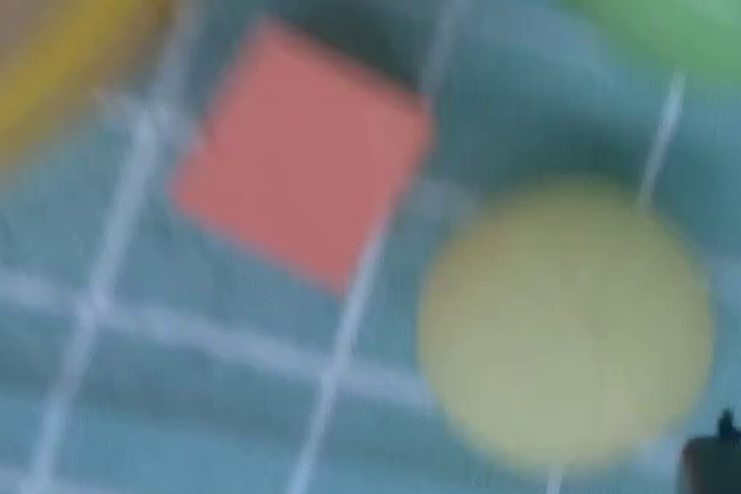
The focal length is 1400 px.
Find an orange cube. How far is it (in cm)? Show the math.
Position in the image: (297, 173)
Opposite edges: (255, 254), (354, 62)
Apparent span = sqrt((354 - 255)^2 + (254 - 62)^2) = 216 px
True span: about 3.9 cm
Depth = focal length * true span / apparent span = 1400 * 3.9 / 216 = 25.3 cm
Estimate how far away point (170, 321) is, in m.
0.284
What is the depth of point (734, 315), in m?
0.292
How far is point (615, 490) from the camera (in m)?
0.290
